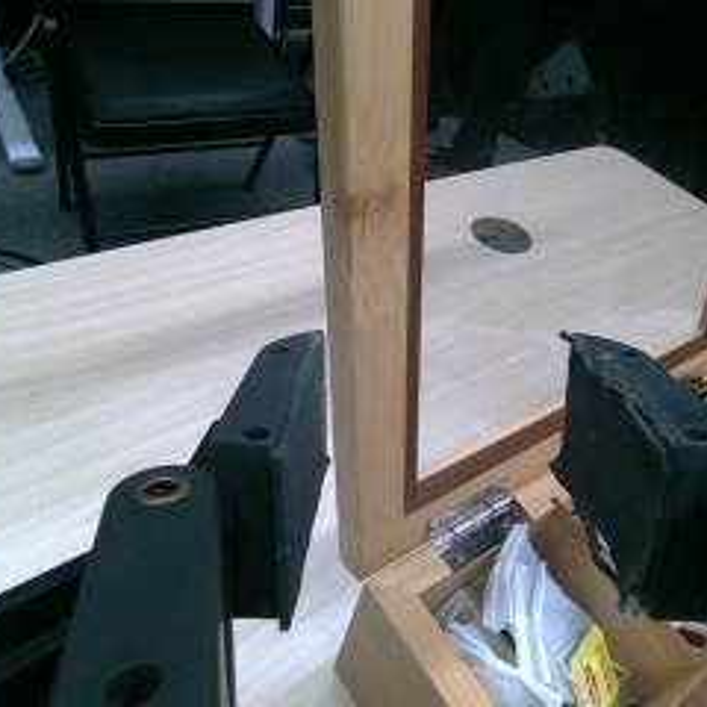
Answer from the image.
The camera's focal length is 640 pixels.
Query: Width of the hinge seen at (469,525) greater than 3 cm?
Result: No
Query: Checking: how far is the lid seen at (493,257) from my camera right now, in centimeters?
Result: 19.1 cm
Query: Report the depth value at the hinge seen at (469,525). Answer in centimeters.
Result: 22.2 cm
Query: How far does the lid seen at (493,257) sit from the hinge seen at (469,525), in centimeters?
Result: 9.4 cm
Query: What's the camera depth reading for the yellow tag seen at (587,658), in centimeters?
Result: 20.6 cm
